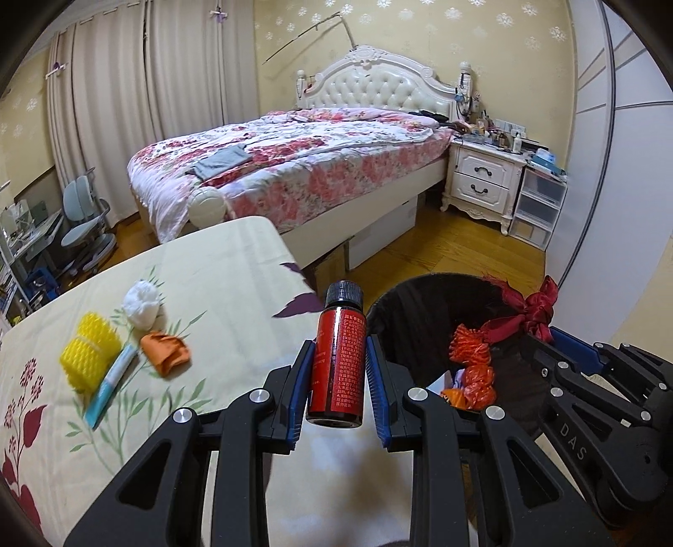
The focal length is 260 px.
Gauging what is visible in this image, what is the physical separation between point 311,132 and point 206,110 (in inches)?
85.51

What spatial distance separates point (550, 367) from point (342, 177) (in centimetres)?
86.8

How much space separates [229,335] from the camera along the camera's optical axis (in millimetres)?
209

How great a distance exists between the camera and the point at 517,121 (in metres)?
1.31

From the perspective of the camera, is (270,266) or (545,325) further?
(270,266)

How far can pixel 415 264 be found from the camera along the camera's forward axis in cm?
130.9

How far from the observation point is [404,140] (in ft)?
3.59

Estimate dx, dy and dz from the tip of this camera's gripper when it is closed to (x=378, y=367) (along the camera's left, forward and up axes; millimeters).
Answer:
(-15, -38, 3)

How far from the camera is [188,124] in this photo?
6.788 ft

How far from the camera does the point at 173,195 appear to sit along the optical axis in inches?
21.74

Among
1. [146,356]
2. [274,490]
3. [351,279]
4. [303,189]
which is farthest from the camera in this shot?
[351,279]

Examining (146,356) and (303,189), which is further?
(303,189)

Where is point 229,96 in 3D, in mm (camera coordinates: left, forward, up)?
(1271, 2244, 2172)

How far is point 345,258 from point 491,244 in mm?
1001

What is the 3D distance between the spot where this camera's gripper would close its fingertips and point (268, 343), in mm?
94

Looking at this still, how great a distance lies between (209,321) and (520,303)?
0.27m

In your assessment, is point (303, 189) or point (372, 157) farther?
point (372, 157)

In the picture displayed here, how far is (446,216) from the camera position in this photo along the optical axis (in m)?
1.72

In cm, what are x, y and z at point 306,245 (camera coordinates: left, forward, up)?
(10.8, 88.1, 13.0)

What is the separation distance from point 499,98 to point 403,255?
5.060 ft

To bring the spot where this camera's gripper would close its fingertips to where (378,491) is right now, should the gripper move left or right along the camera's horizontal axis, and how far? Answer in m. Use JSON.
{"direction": "right", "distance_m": 0.025}

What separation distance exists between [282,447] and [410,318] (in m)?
0.31

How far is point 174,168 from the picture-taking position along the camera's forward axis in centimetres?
77.2

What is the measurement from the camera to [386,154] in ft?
3.24

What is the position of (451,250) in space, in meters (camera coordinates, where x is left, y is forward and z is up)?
(-0.663, 1.397, 0.190)

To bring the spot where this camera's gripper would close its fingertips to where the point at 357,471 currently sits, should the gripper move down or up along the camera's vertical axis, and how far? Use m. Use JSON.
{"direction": "down", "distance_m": 0.082}

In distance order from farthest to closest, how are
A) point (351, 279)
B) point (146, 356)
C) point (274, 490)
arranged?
point (351, 279) > point (146, 356) > point (274, 490)
